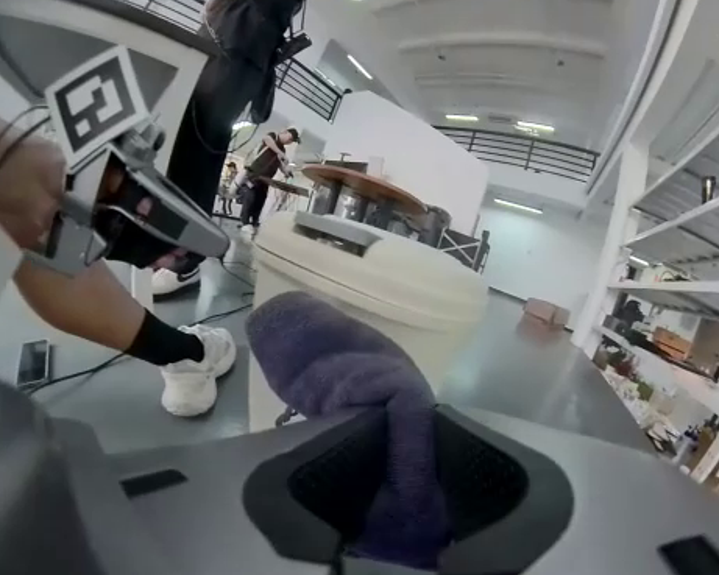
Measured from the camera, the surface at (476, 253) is 2.44 metres away.
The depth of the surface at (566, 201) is 3.29 metres.
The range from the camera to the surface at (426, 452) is 0.09 metres.
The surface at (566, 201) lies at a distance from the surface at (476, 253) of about 3.03 metres.
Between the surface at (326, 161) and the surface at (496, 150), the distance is 3.81 metres.
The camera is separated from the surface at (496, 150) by 4.31 metres.
